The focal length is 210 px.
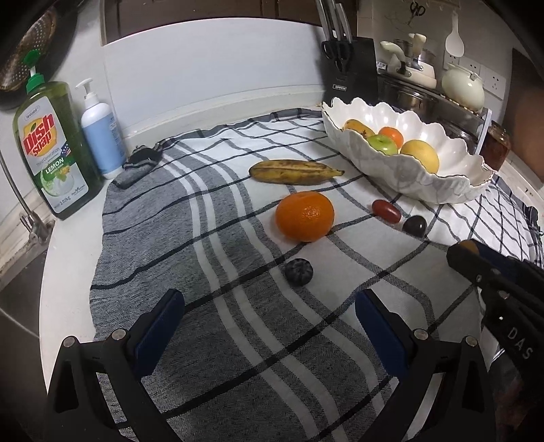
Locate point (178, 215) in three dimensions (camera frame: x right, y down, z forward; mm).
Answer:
(-96, -16, 205)

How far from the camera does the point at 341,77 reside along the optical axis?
0.40 meters

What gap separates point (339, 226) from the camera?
18.9 cm

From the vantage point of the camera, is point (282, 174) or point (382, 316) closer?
point (382, 316)

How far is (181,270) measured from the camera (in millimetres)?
160

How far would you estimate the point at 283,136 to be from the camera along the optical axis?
33.3cm

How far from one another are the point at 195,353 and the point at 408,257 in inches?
7.53

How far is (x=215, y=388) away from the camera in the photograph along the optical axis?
10.0 centimetres

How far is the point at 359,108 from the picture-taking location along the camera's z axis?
316 millimetres

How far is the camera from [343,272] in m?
0.15

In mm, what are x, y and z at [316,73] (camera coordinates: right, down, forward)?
(130, -433, 447)

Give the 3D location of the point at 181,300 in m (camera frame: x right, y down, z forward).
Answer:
(-0.048, 0.037, 0.101)

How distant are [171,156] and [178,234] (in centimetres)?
19.3

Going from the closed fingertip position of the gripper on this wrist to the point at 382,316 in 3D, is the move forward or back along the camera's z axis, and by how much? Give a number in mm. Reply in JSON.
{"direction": "back", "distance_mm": 52}

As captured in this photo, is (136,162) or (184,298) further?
(136,162)

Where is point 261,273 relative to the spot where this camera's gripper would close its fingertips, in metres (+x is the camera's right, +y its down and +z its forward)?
(-0.006, -0.002, 0.028)

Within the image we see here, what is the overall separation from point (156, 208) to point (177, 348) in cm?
15.9

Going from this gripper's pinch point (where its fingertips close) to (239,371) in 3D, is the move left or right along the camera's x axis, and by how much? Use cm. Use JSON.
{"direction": "left", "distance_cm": 1.8}

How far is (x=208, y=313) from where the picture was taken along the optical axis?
0.14 m

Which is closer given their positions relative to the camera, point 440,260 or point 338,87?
point 440,260

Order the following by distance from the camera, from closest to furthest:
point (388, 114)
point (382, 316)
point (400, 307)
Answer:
point (382, 316) < point (400, 307) < point (388, 114)

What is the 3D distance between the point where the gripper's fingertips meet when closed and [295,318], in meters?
0.03

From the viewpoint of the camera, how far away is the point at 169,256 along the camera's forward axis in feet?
0.56

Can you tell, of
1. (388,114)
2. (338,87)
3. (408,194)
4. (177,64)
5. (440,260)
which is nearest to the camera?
(440,260)

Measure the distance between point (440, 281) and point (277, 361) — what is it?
0.515ft

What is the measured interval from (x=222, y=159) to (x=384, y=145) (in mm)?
220

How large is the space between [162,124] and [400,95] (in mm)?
645
